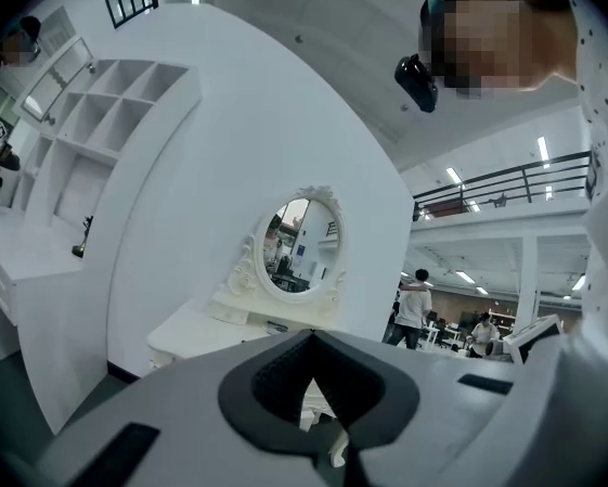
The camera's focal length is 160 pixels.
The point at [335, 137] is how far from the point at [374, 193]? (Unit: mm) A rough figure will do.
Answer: 508
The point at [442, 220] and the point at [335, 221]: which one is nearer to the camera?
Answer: point at [335, 221]
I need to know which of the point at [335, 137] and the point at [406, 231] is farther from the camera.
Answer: point at [406, 231]
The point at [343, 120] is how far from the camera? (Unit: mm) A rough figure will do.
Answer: 1106
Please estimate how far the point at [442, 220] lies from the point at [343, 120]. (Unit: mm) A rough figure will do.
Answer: 2877
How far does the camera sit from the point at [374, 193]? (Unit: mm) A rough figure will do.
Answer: 1152
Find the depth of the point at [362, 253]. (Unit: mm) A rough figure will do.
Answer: 1079
